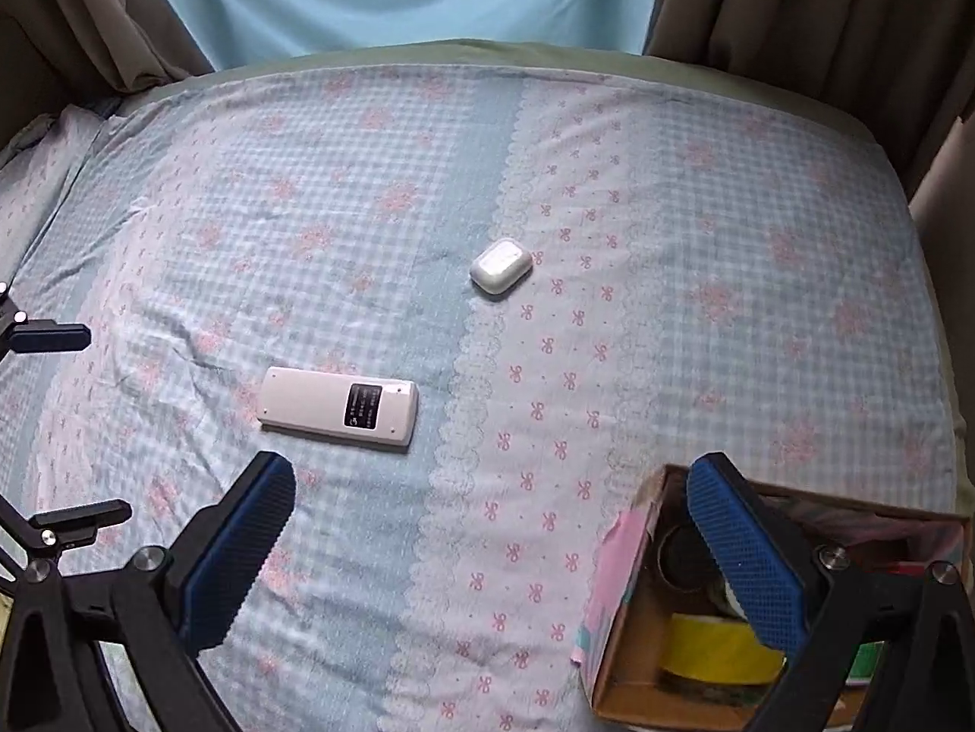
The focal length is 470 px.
1. Let me know whether the remote exceeds 4.2 cm in width. Answer yes or no.
yes
2. Which of the remote and the box is the camera farther from? Answer in a sentence.
From the camera's viewpoint, the farther of the remote and the box is the remote.
